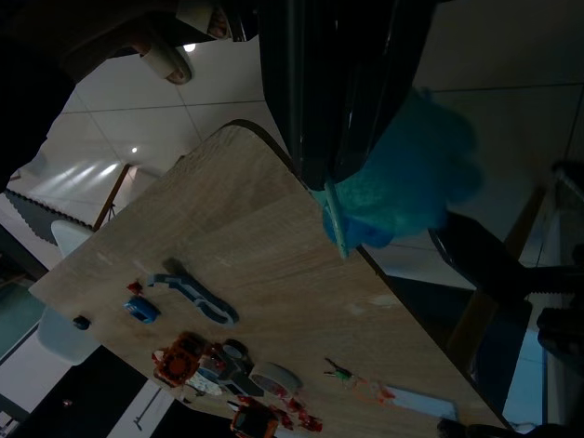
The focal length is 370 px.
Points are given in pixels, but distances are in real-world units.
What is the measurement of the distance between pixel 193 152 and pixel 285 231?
0.353 ft

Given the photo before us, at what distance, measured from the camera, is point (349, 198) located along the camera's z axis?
0.461ft

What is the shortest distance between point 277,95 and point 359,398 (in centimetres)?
60.4

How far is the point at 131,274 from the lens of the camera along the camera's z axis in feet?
2.035

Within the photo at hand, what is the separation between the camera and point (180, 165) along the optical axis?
0.344 metres

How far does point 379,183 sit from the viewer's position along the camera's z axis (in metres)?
0.138

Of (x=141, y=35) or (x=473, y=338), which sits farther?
(x=141, y=35)

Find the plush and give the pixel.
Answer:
(406,176)

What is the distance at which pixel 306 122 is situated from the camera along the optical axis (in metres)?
0.075

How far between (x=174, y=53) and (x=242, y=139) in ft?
3.383

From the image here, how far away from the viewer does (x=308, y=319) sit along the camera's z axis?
0.460 meters

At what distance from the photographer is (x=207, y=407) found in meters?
1.122

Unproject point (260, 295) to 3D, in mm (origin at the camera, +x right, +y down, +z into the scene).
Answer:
(-38, 96, 468)

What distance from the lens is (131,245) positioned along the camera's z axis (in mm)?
534

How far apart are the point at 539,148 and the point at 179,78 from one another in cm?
105.6

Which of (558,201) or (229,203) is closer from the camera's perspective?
(229,203)

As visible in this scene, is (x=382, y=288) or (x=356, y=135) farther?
(x=382, y=288)

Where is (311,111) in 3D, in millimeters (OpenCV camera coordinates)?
(4, -21, 73)
